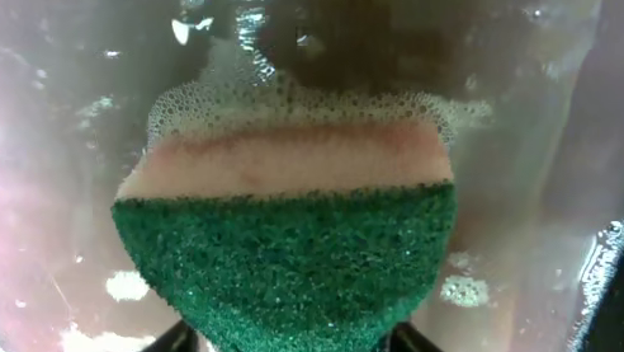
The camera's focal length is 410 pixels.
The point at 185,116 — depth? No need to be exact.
8 centimetres
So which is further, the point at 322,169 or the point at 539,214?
The point at 539,214
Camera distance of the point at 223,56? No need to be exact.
7 centimetres
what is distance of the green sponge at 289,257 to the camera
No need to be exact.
7 centimetres
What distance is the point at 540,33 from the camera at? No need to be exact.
7 centimetres
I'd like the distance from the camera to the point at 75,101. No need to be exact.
8 centimetres
